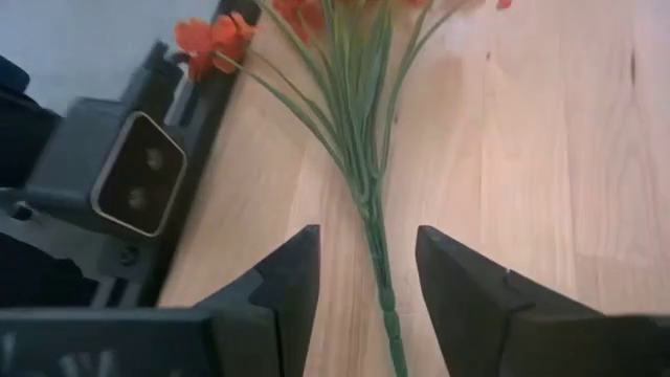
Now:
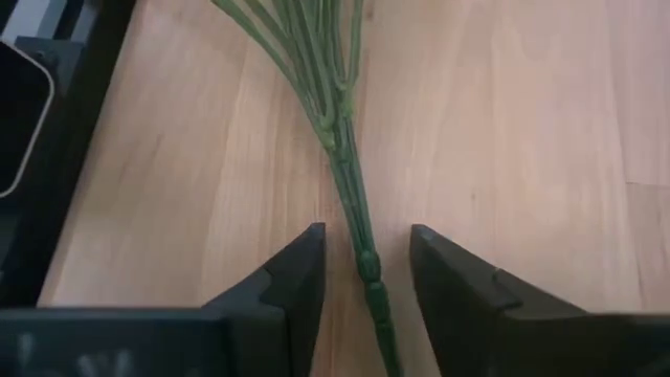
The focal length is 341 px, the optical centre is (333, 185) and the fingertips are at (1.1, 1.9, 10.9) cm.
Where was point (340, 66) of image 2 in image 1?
[375, 161]
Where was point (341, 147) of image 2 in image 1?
[373, 217]
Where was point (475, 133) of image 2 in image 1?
[467, 209]
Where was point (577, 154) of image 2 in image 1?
[539, 228]
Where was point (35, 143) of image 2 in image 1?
[174, 201]
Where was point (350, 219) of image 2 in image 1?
[377, 269]
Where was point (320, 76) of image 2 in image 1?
[360, 168]
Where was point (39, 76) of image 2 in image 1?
[178, 156]
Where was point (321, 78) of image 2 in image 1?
[361, 169]
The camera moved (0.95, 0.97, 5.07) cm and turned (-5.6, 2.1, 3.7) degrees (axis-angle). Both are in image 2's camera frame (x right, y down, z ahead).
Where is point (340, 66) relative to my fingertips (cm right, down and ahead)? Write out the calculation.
Same point in image 1: (375, 161)
Lens distortion: small
With the camera's turn undone = (375, 161) rotated by (5.6, -2.1, -3.7) degrees = (360, 125)
Parallax in y = 125 - 66 = 59 px
Pixels from centre = 125 - 185 = -60 px
Depth = (focal length * move down - pixels from centre * move ahead) / parallax = (341 * 0.97 - (-60) * 5.07) / 59 = (330.77 - (-304.2)) / 59 = 634.97 / 59 = 10.8 cm
Right of the camera = (x - centre x) * depth / focal length = (340 - 333) * 10.8 / 341 = 0.2 cm
Down from the camera = (y - centre y) * depth / focal length = (66 - 185) * 10.8 / 341 = -3.8 cm
From the fingertips = (right, down, depth) - fingertips = (0.2, -3.8, 10.8) - (1.1, 1.9, 10.9) = (-0.9, -5.7, -0.1) cm
Between the fingers? no
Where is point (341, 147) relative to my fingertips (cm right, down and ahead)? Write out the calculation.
Same point in image 1: (373, 217)
Lens distortion: small
With the camera's turn undone = (373, 217) rotated by (5.6, -2.1, -3.7) degrees = (361, 181)
Parallax in y = 181 - 147 = 34 px
Pixels from centre = 181 - 185 = -4 px
Depth = (focal length * move down - pixels from centre * move ahead) / parallax = (341 * 0.97 - (-4) * 5.07) / 34 = (330.77 - (-20.28)) / 34 = 351.05 / 34 = 10.3 cm
Right of the camera = (x - centre x) * depth / focal length = (341 - 333) * 10.3 / 341 = 0.2 cm
Down from the camera = (y - centre y) * depth / focal length = (147 - 185) * 10.3 / 341 = -1.1 cm
From the fingertips = (right, down, depth) - fingertips = (0.2, -1.1, 10.3) - (1.1, 1.9, 10.9) = (-0.9, -3.0, -0.6) cm
Between the fingers? no
